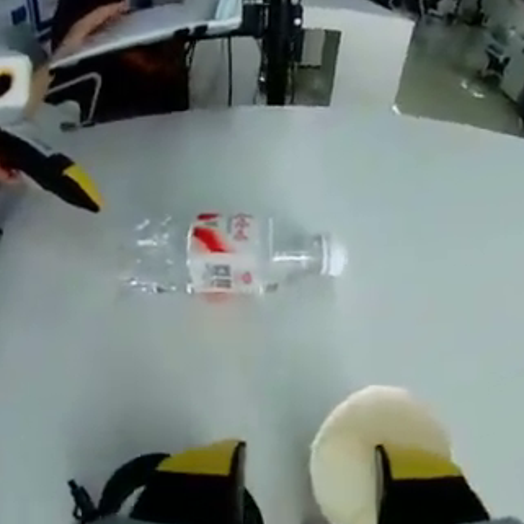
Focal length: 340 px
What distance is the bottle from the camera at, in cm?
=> 23.1cm
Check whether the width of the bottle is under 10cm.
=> yep
